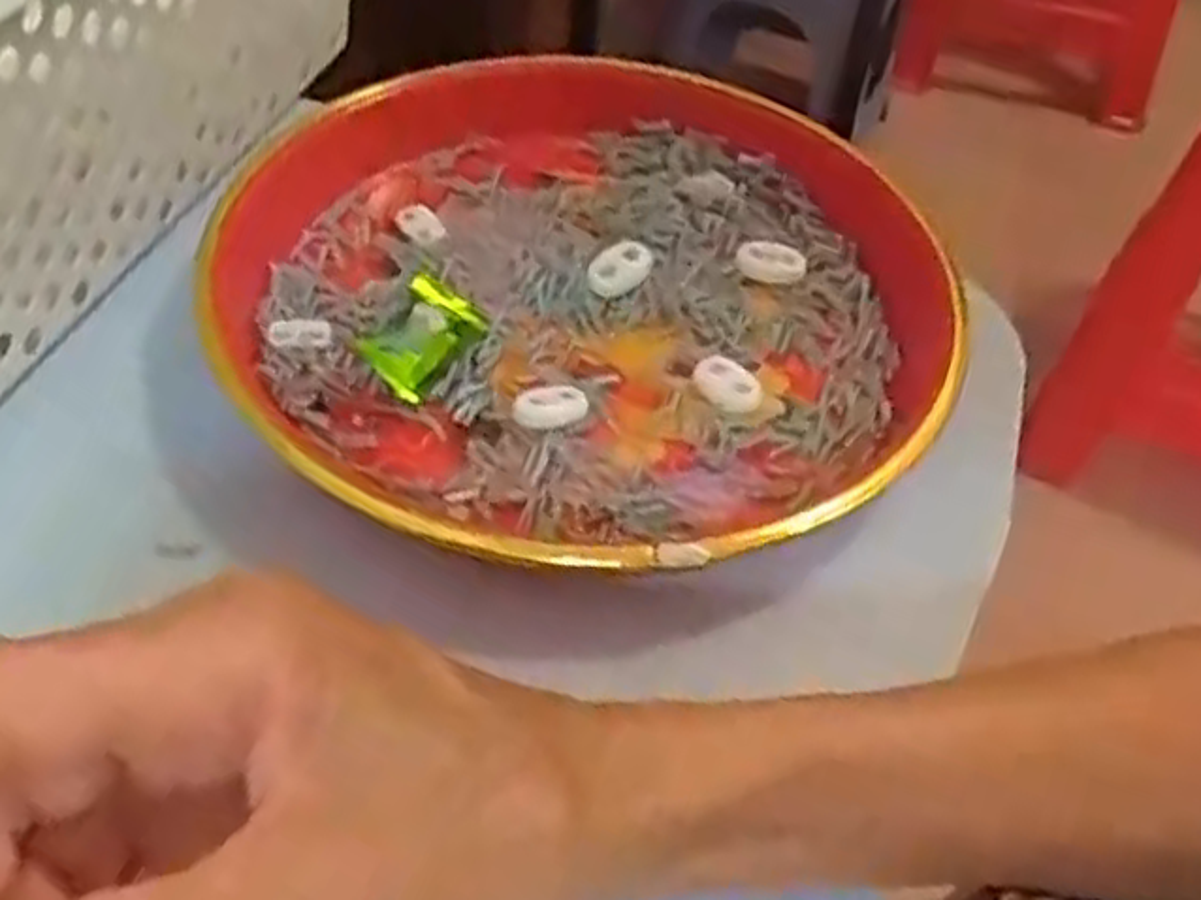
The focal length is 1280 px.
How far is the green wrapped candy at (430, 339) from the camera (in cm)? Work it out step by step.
Edge pixels: (460, 296), (382, 380)
Real span ≈ 3.4 cm
Span in the image = √((460 - 382)² + (380 - 296)²) = 115 px
Depth = focal length × real span / span in the image = 1280 × 3.4 / 115 = 37.8 cm
